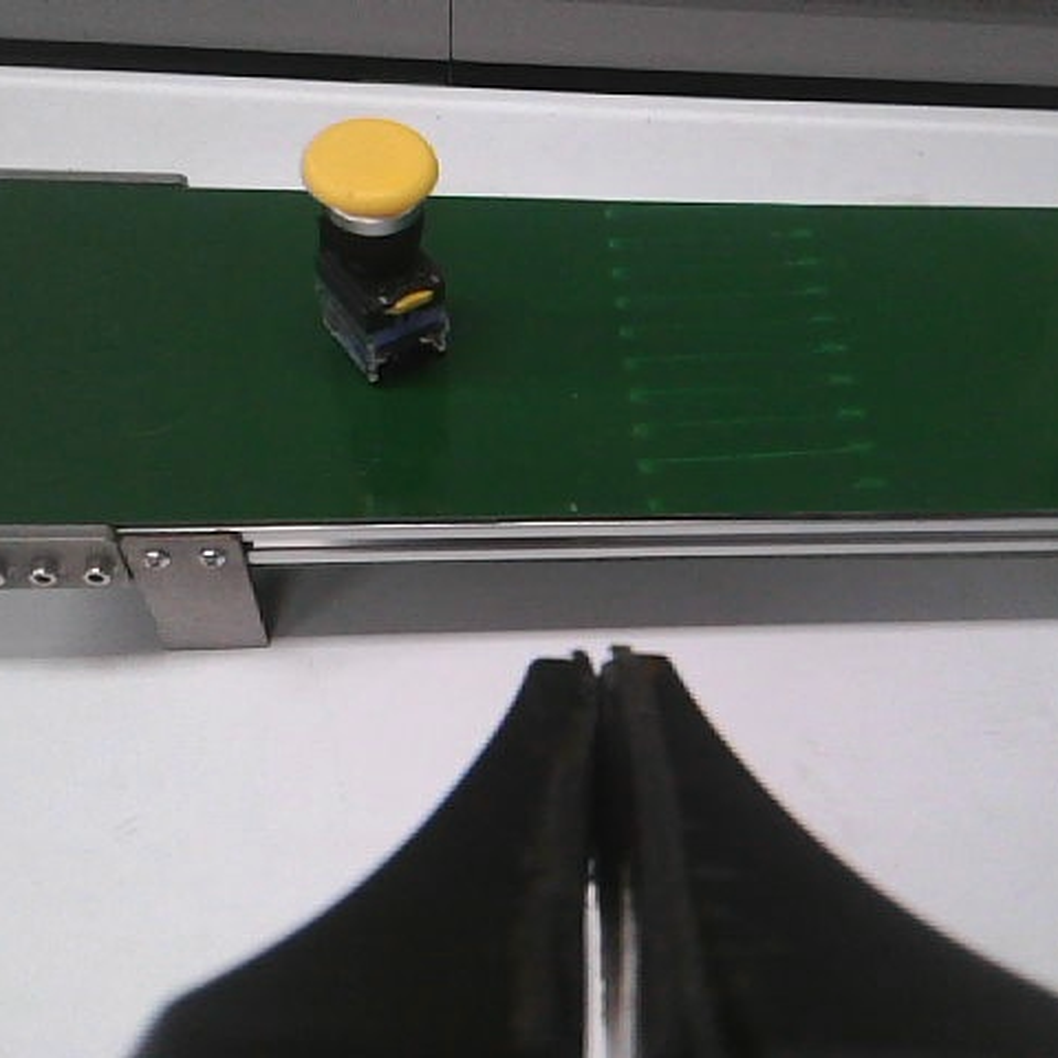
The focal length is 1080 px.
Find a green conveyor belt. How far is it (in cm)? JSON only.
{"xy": [122, 362], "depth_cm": 34.6}
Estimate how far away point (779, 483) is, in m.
0.344
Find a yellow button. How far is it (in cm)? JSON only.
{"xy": [366, 166], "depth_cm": 30.3}
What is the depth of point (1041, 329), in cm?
39.7
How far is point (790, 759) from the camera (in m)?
0.366
